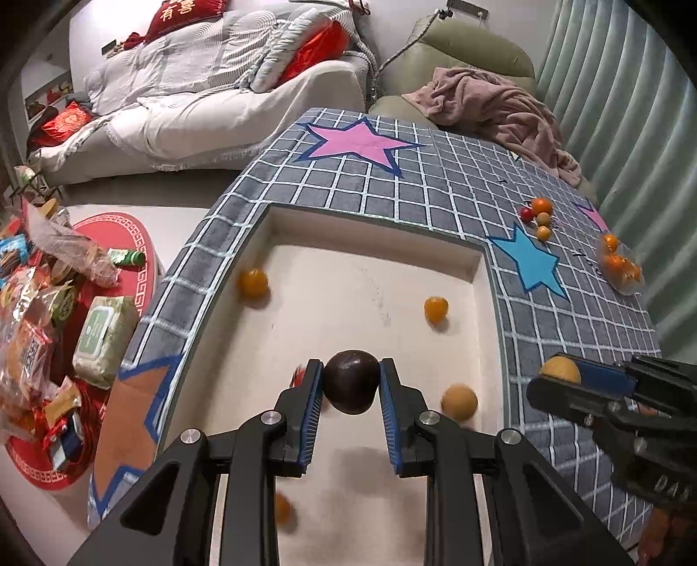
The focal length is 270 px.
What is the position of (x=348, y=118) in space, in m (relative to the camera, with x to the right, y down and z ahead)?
(-0.006, -0.369, 0.466)

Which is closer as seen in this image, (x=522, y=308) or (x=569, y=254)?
(x=522, y=308)

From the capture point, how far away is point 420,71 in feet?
2.858

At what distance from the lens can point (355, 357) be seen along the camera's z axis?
113mm

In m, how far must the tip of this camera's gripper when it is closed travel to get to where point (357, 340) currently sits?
0.068

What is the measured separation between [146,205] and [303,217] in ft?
4.501

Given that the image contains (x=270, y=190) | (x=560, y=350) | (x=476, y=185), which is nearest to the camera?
(x=560, y=350)

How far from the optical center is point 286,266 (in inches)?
9.08

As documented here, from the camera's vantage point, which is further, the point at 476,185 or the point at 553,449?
the point at 476,185

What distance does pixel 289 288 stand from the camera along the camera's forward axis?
21.8 centimetres

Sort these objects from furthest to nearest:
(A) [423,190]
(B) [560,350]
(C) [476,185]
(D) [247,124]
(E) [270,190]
(D) [247,124] > (C) [476,185] > (A) [423,190] > (E) [270,190] > (B) [560,350]

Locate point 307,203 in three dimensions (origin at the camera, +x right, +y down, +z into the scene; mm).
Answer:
(-50, -106, 287)

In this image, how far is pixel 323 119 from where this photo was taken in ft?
1.462

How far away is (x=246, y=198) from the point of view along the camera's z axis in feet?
0.921

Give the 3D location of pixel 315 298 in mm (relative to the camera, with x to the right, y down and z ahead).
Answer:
(-29, 0, 215)

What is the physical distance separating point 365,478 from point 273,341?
116mm

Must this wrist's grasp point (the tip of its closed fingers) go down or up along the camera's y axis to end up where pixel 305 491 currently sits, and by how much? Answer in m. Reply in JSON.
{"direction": "down", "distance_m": 0.086}

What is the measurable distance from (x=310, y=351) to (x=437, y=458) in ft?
0.453

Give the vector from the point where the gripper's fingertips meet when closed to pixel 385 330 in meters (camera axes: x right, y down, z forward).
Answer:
(0.026, -0.010, 0.075)

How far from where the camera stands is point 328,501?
13.2 cm

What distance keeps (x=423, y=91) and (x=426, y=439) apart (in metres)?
1.038

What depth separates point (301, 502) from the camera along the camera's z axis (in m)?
0.129

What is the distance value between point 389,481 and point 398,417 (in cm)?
10.2

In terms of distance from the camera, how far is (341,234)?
0.795ft

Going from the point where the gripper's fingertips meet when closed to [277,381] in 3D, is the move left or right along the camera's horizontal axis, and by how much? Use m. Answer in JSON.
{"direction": "left", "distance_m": 0.050}

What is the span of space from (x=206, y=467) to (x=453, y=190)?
398mm

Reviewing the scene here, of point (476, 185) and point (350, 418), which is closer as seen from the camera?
point (350, 418)
